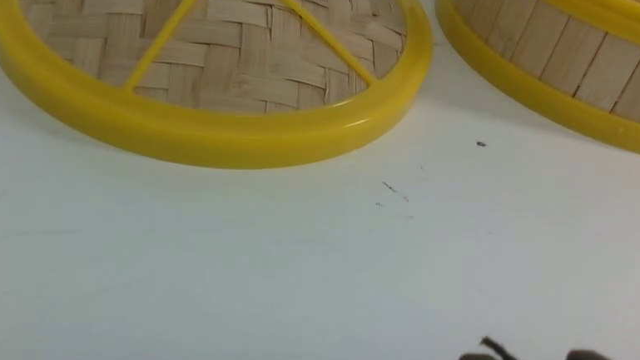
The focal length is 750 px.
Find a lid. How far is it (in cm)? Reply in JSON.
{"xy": [219, 14], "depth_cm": 34.1}
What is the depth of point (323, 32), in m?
0.350
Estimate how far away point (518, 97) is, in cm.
38.2
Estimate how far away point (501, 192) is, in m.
0.329
